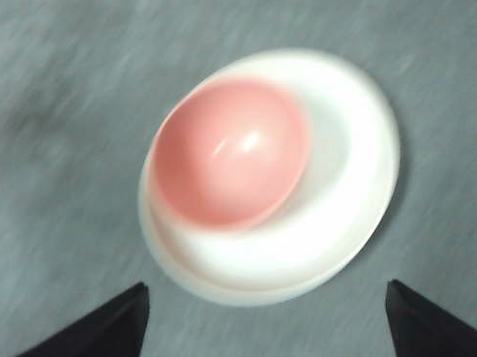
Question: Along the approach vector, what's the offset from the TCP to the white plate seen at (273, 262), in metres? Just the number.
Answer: 0.183

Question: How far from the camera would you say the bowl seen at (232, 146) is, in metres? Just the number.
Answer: 0.382

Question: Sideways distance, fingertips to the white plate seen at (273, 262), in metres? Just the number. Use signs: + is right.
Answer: 0.004

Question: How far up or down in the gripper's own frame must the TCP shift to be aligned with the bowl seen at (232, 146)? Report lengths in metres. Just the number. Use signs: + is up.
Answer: -0.029

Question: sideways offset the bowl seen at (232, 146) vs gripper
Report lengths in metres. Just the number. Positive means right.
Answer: -0.030

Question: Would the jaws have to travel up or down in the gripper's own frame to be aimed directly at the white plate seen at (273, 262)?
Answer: down

